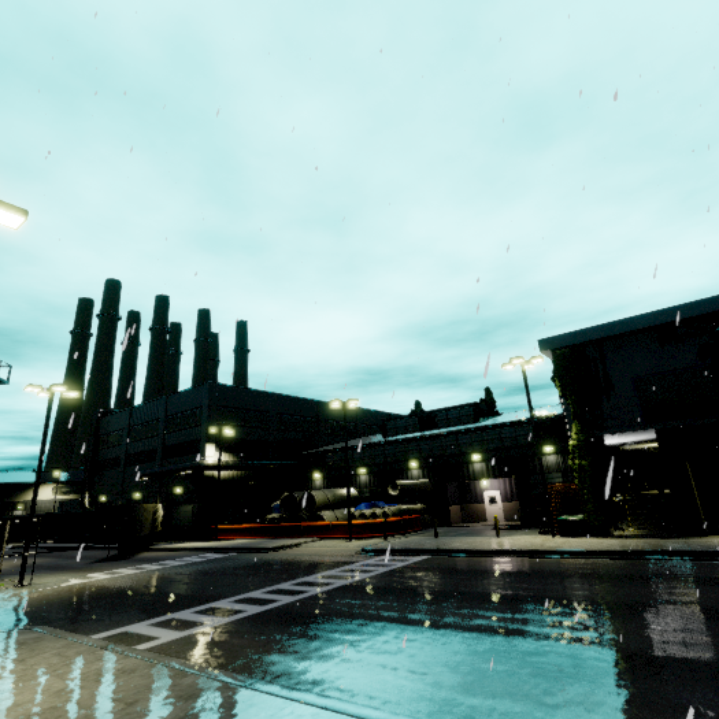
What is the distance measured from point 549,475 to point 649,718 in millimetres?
28849

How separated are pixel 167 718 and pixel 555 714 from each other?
5693 mm

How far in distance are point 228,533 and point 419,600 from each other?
3115 centimetres

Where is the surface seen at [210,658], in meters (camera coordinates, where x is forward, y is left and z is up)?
(10.12, 3.29, -6.68)

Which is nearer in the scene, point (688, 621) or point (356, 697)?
point (356, 697)

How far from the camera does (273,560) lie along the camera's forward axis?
25.4 m

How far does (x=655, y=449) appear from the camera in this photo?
41.7m

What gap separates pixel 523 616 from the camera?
1092 cm

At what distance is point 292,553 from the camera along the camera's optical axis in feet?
91.5

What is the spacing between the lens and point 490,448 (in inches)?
1405

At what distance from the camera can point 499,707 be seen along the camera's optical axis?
21.8ft

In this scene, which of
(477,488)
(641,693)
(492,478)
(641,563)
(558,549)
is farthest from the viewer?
(477,488)

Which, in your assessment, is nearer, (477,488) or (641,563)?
(641,563)

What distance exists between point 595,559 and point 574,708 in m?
13.2

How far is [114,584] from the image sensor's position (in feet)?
72.0

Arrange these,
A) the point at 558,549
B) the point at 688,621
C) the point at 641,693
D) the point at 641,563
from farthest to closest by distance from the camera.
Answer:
the point at 558,549 > the point at 641,563 > the point at 688,621 > the point at 641,693

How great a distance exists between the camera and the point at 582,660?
26.3ft

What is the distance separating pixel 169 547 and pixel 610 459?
1371 inches

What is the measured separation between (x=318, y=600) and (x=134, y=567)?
1843 centimetres

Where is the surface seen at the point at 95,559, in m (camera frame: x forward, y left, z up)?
(34.84, 19.98, -15.31)

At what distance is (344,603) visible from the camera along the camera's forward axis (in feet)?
46.0

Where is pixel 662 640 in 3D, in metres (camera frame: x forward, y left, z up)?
(8.59, -6.08, -5.65)

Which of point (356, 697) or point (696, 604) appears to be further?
point (696, 604)
